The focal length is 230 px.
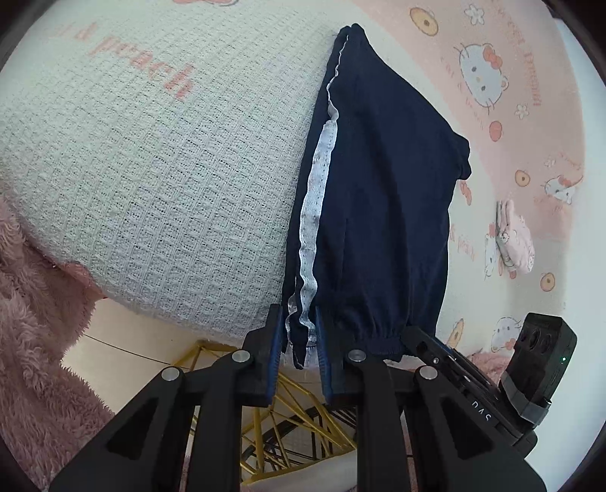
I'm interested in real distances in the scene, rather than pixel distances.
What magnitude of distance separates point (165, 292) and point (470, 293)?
391 millimetres

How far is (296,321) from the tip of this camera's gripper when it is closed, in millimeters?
7

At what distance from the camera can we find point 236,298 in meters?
0.12

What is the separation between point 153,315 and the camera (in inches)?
4.08

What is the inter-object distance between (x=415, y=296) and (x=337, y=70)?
0.667ft

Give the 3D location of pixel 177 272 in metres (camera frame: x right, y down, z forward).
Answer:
(-0.061, 0.011, 0.105)

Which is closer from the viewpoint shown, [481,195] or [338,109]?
[338,109]

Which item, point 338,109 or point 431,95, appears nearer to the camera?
point 338,109

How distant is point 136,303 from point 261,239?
78mm

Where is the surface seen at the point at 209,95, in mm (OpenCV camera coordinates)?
(-52, -90, 105)

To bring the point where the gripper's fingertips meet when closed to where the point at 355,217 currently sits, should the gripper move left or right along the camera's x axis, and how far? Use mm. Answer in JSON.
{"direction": "right", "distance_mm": 36}

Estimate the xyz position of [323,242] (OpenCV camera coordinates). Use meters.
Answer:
(0.014, -0.005, 0.134)

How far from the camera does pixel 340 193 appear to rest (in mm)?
140

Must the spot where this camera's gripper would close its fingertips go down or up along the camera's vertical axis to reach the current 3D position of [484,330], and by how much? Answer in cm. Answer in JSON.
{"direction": "down", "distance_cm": 13.5}

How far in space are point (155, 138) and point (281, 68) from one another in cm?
10.0

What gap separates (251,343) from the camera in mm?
85

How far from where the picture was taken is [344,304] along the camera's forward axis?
146 millimetres

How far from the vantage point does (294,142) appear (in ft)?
0.44

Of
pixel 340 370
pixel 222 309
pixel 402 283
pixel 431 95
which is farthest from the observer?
pixel 431 95

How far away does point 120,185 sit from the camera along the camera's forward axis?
8.7 centimetres

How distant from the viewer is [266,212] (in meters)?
0.13

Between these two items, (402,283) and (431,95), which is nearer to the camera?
(402,283)

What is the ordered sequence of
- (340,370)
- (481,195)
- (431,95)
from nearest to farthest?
(340,370) < (431,95) < (481,195)

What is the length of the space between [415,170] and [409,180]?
17mm

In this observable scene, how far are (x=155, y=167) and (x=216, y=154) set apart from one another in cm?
3.4

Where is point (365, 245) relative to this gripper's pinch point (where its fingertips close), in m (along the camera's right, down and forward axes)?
(0.045, -0.039, 0.023)

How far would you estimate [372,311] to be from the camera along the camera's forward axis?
0.509 feet
